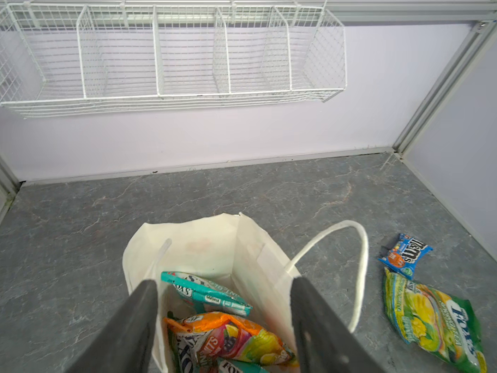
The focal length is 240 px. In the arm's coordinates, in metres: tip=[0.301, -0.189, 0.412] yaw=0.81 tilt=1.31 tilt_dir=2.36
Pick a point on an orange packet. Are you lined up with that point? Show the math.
Orange packet: pixel (228, 338)
Spot straight below the gripper: below the picture
Offset right in the picture ≈ 0.029 m
Offset up in the picture ≈ 0.045 m
Picture right, in the arm's axes = (cos(yaw), sin(yaw)) = (cos(0.81), sin(0.81)) = (0.689, 0.724)
Picture up, in the arm's axes = (-sin(yaw), cos(yaw)) = (-0.724, 0.689)
Move = offset right × picture right + offset up × picture up = 0.029 × (0.689, 0.724) + 0.045 × (-0.724, 0.689) = (-0.013, 0.052) m
New position = tip + move = (0.301, -0.189) + (-0.013, 0.052) = (0.288, -0.137) m
Distance to move = √((-0.013)² + 0.052²) = 0.054 m
Lined up (within 0.02 m)? 0.054 ≥ 0.02, so no
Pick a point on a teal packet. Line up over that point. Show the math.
Teal packet: pixel (203, 292)
Spot straight below the gripper: below the picture
Offset right in the picture ≈ -0.004 m
Offset up in the picture ≈ 0.090 m
Picture right, in the arm's axes = (cos(yaw), sin(yaw)) = (cos(0.81), sin(0.81)) = (0.689, 0.724)
Picture up, in the arm's axes = (-sin(yaw), cos(yaw)) = (-0.724, 0.689)
Move = offset right × picture right + offset up × picture up = -0.004 × (0.689, 0.724) + 0.090 × (-0.724, 0.689) = (-0.068, 0.059) m
New position = tip + move = (0.301, -0.189) + (-0.068, 0.059) = (0.233, -0.130) m
Distance to move = √((-0.068)² + 0.059²) = 0.090 m
Lined up before the move (within 0.02 m)? 0.090 ≥ 0.02, so no
